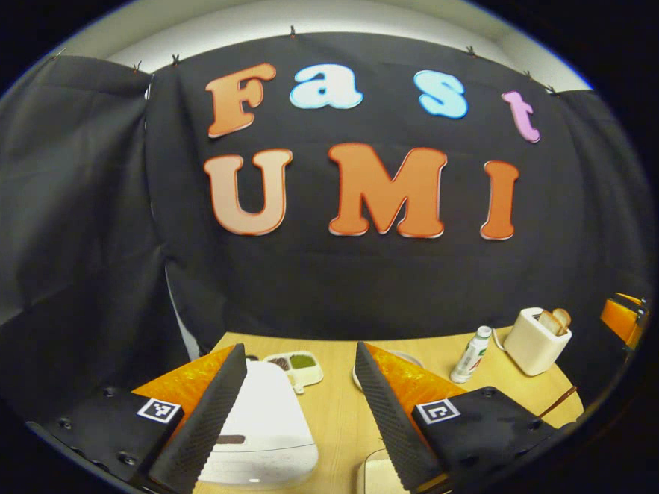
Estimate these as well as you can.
camera-to-table at (337,421) distance: 38.8cm
depth of the spot at pixel (471,218): 61.7cm
depth at the spot at pixel (378,402): 9.4cm
